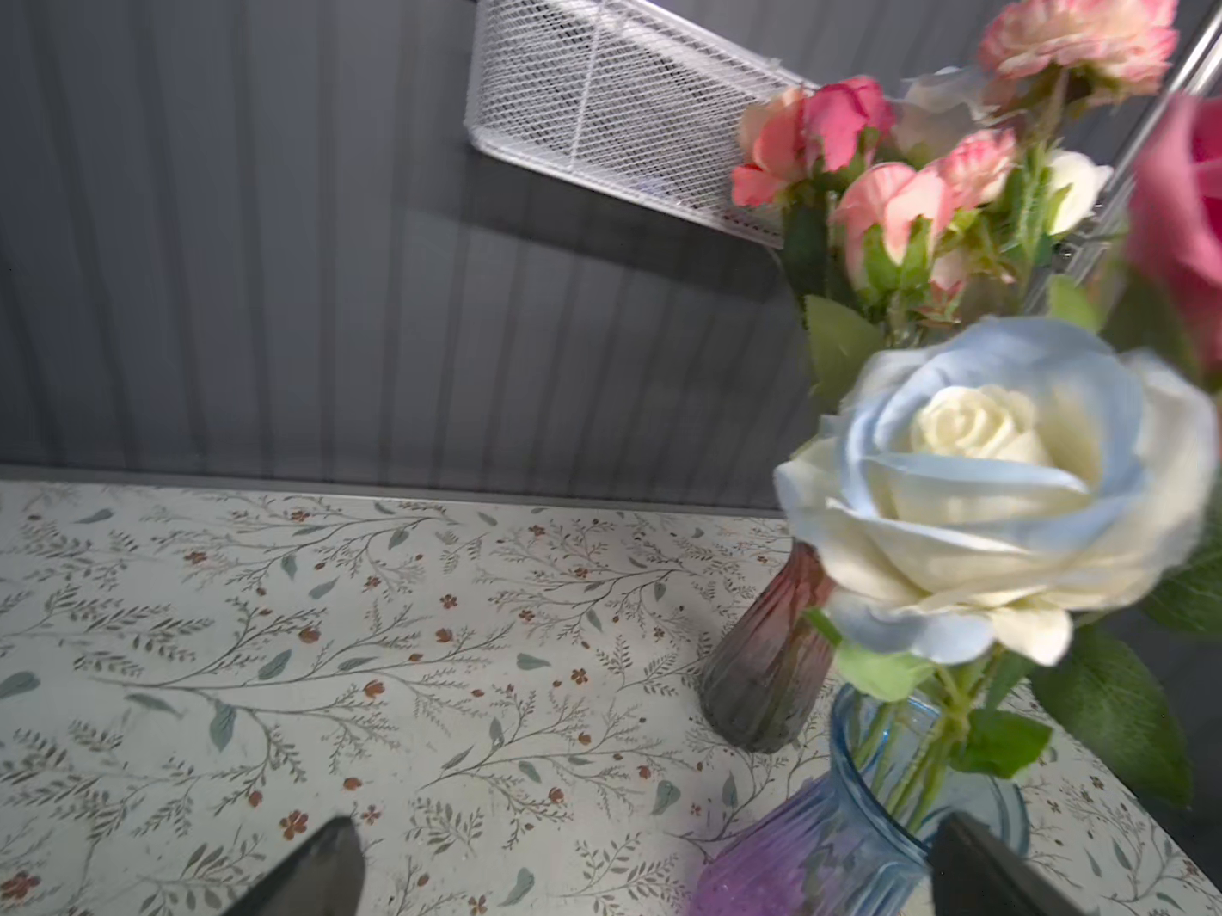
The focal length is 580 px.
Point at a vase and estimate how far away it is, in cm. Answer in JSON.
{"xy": [769, 664], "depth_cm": 48.0}
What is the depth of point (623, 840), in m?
0.436
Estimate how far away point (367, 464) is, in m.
0.657
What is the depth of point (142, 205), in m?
0.461
